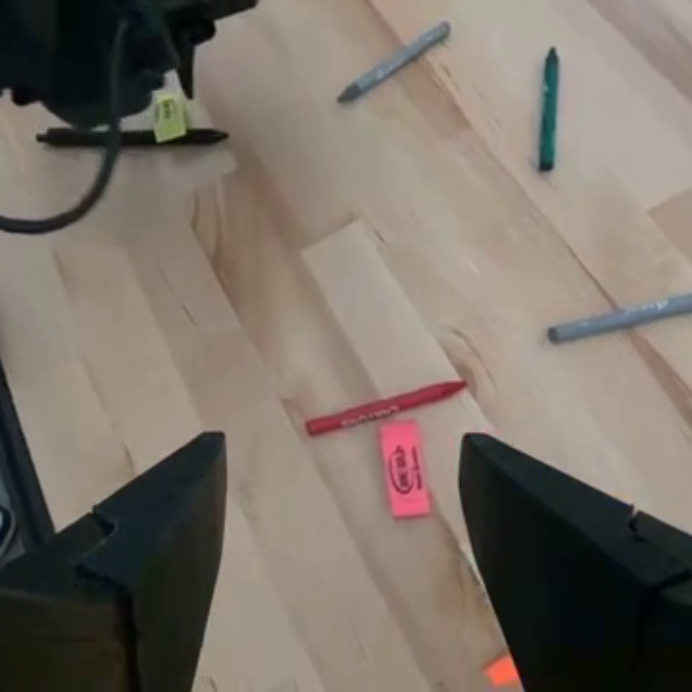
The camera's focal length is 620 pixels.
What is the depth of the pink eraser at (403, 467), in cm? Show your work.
Real span ≈ 4.8 cm
Endpoints: (396, 422), (411, 515)
Apparent span = sqrt((411 - 396)^2 + (515 - 422)^2) = 94 px
Distance = focal length * real span / apparent span = 620 * 4.8 / 94 = 31.7 cm
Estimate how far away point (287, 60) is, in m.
0.43
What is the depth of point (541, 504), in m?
0.08
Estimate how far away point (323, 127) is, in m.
0.41
